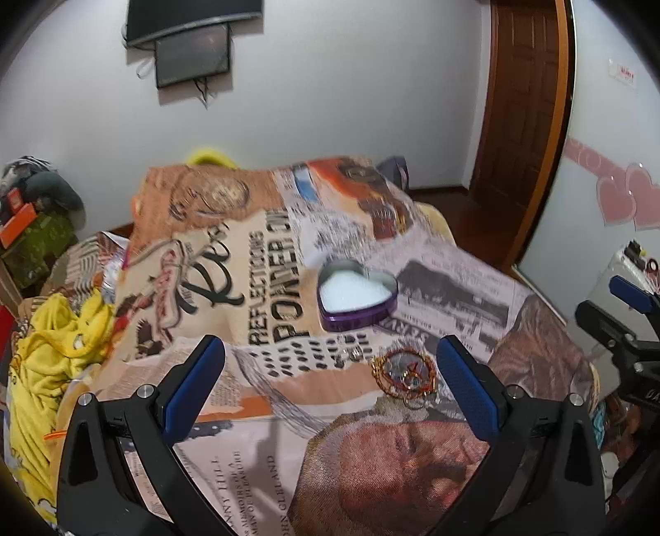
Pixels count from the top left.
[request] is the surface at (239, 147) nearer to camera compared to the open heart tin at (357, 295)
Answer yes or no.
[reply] no
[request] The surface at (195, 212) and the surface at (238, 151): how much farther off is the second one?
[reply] approximately 743 mm
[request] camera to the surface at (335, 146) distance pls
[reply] approximately 1455 mm
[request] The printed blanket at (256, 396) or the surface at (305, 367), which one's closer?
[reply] the printed blanket at (256, 396)
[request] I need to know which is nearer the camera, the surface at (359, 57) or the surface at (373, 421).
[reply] the surface at (373, 421)
